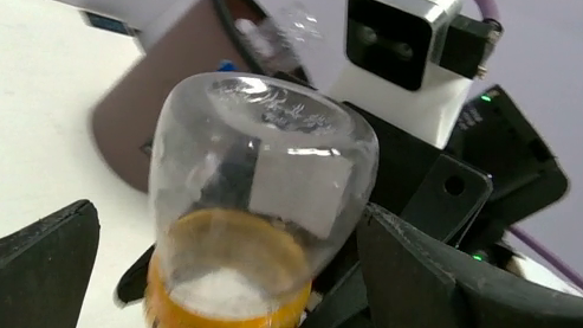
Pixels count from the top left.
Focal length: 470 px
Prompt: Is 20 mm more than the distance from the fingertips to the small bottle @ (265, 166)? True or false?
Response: false

